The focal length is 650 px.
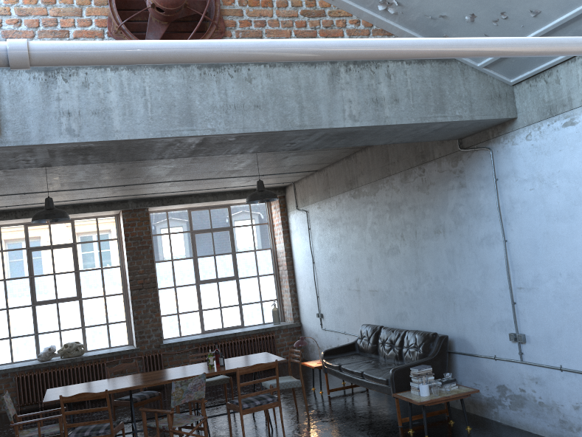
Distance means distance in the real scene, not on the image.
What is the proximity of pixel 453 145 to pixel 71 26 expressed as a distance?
15.4 feet

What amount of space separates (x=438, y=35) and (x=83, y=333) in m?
10.5

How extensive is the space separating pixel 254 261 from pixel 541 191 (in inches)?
369

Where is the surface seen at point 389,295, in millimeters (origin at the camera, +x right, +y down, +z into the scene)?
(1543, 1212, 10267)

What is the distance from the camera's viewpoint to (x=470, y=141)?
7.77 metres

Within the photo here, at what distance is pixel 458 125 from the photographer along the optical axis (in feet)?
22.8

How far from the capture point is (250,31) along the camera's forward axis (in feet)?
20.4

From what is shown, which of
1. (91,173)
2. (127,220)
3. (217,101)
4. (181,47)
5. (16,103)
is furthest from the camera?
(127,220)

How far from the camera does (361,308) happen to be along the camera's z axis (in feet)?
37.2

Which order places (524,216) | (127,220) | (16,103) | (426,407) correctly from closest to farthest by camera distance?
(16,103) → (524,216) → (426,407) → (127,220)

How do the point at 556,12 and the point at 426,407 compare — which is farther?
the point at 426,407

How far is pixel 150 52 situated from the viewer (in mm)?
2570

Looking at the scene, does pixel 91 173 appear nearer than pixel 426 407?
No

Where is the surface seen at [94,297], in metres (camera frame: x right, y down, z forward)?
(-4.23, 1.69, 14.12)

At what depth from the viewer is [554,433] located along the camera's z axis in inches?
270

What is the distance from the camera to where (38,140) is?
5445mm

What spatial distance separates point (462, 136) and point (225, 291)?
27.9ft

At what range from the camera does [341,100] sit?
6320 mm

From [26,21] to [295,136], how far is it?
103 inches

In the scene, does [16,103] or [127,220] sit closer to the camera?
[16,103]

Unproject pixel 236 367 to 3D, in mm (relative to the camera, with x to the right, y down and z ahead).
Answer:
(-729, 1989, 8764)

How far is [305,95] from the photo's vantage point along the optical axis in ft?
20.4

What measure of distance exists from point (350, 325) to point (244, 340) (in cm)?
306
